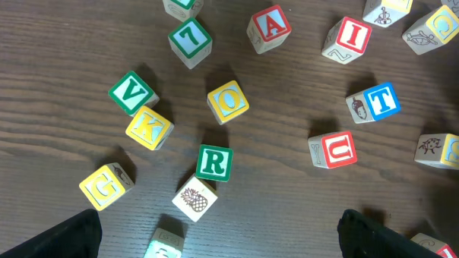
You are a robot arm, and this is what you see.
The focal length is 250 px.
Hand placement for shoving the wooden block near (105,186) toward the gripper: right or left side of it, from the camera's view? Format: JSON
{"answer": "left"}
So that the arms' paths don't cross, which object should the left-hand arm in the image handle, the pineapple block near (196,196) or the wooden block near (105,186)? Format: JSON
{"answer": "the wooden block"}
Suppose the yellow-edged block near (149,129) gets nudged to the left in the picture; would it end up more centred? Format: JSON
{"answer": "no"}
